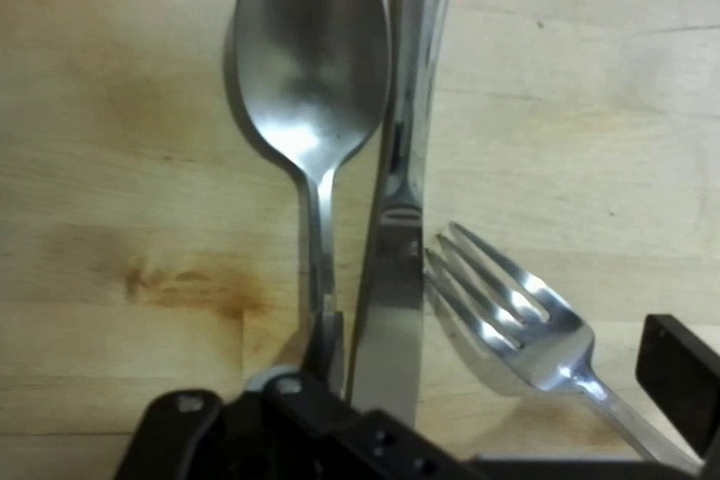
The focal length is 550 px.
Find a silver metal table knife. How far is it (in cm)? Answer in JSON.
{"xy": [385, 362], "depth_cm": 18.0}
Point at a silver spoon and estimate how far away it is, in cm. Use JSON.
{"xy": [312, 55], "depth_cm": 15.2}
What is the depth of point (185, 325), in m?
0.171
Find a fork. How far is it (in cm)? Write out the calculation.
Position in the image: (529, 326)
Endpoints: (536, 388), (591, 327)
Size in the image = sqrt((591 - 536)^2 + (388 - 327)^2) = 82 px
Actual size: about 2.6 cm
Distance = focal length * actual size / size in the image = 550 * 2.6 / 82 = 17.4 cm
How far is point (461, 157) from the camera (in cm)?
17.1
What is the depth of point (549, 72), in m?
0.169
